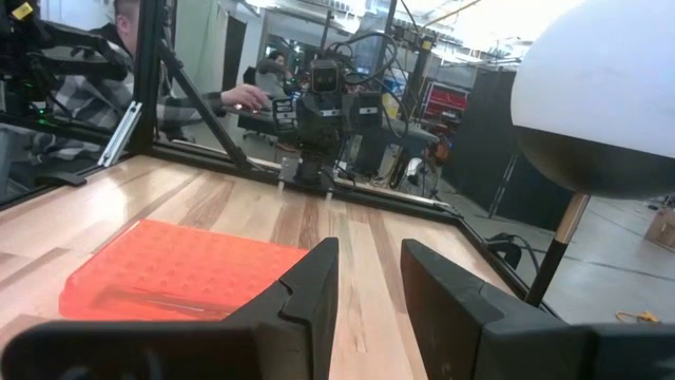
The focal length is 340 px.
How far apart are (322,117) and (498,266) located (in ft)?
1.344

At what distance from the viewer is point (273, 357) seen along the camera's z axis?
38 millimetres

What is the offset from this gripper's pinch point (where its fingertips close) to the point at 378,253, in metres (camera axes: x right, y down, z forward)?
(0.055, 0.082, 0.460)

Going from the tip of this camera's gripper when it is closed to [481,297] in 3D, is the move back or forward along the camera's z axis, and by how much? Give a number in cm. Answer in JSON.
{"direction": "back", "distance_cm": 4.1}

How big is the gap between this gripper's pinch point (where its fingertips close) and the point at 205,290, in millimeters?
216

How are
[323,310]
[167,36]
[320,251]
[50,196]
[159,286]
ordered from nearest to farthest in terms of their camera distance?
1. [323,310]
2. [320,251]
3. [159,286]
4. [50,196]
5. [167,36]

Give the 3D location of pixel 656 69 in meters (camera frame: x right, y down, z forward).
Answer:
(0.239, -0.093, 0.256)

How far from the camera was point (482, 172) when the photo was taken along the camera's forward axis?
13.472ft

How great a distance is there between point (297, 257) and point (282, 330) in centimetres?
32.8

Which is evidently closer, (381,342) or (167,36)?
(381,342)

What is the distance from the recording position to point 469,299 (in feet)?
0.220

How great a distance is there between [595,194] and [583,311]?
9.013 feet

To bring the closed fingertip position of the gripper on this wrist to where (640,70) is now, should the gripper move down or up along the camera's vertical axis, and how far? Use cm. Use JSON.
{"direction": "up", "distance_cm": 11.2}

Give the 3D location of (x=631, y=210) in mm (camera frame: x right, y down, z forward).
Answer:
(4003, 243, 4658)

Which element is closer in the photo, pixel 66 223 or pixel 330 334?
pixel 330 334

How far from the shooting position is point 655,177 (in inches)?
10.86

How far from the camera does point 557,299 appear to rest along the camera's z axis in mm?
2544

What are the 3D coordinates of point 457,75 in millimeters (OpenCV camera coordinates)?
(1489, -1467, 4295)

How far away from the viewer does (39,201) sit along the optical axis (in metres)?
0.460

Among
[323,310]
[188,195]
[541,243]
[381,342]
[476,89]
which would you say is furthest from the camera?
[476,89]

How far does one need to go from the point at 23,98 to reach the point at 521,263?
1.056m

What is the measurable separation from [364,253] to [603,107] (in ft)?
1.214

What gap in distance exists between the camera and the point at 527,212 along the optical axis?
12.818 ft

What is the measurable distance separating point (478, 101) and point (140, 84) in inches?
166.50

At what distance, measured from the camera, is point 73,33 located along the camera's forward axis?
668mm

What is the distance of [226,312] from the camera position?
27.0cm

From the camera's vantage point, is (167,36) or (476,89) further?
(476,89)
